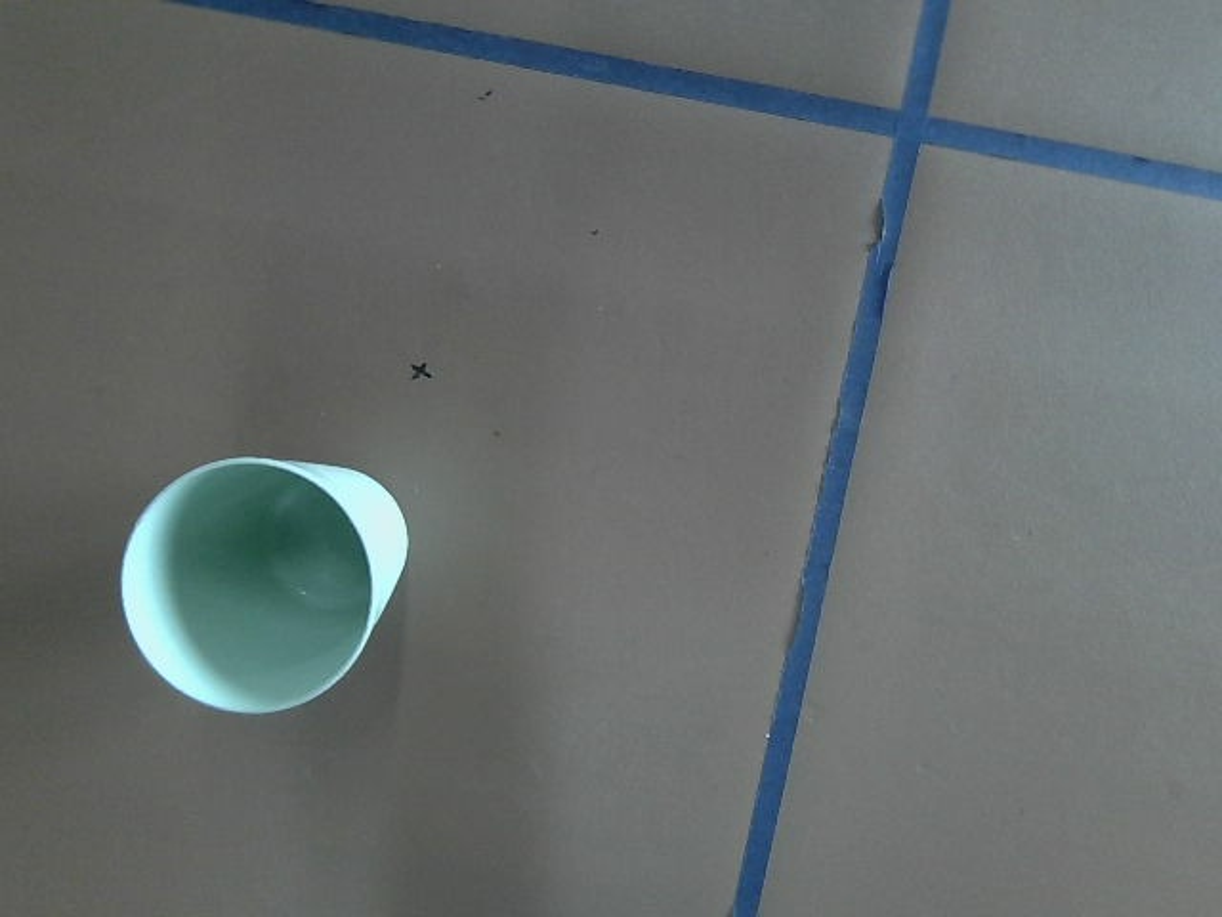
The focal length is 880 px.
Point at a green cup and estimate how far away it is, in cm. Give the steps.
Pixel: (264, 562)
Edge pixels: (140, 517), (368, 631)
Size in the image = sqrt((368 - 140)^2 + (631 - 517)^2) = 255 px
Actual size ≈ 8.8 cm
Distance = focal length * actual size / size in the image = 880 * 8.8 / 255 = 30.4 cm
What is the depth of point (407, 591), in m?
0.345
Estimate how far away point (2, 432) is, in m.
0.341
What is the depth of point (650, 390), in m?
0.339
